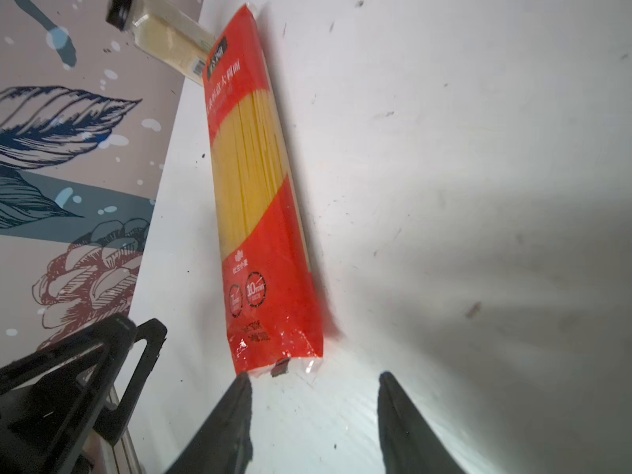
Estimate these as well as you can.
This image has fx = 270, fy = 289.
1. Who is nearer to the camera, the packet seen at (256, 184) or the small spice jar seen at (167, 37)? Format: JSON
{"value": "packet"}
2. i need the depth for the spot at pixel (557, 363)
Answer in centimetres. Format: JSON
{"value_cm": 9.3}
3. Distance of the spot at pixel (112, 226) from the lens (centimetres)? Format: JSON
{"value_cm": 42.8}
4. Which has the larger distance to the camera, the spot at pixel (119, 232) or the spot at pixel (51, 210)? Format: JSON
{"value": "spot at pixel (119, 232)"}
